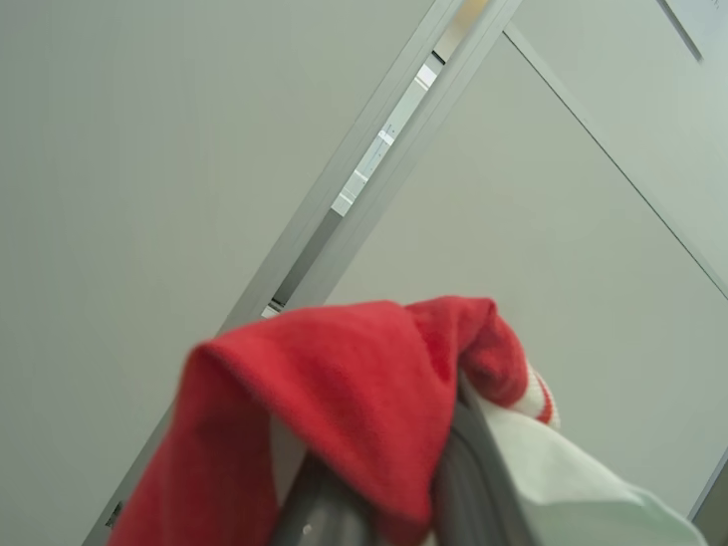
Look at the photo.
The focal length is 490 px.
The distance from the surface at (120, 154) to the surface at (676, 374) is 98.7 centimeters.
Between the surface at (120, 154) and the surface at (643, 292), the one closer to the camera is the surface at (120, 154).
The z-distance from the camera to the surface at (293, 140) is 58.0 centimeters.
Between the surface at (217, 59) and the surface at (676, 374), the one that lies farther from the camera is the surface at (676, 374).
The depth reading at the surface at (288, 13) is 55.6 centimeters.
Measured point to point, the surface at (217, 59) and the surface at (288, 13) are 9.8 centimeters apart.
